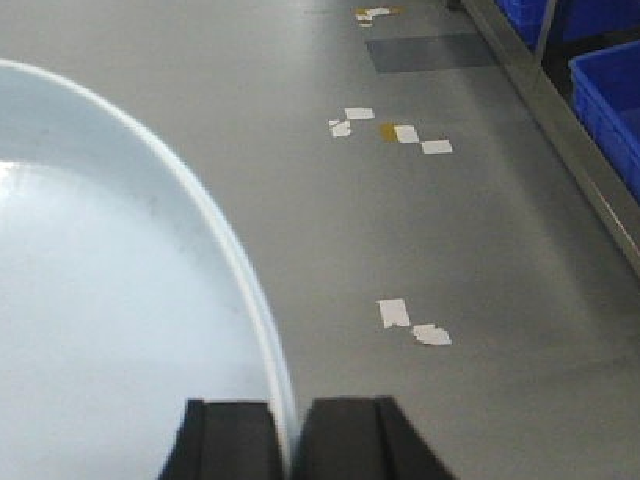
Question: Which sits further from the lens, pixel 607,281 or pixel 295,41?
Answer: Pixel 295,41.

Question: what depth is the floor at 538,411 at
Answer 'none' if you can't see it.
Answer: ~1.28 m.

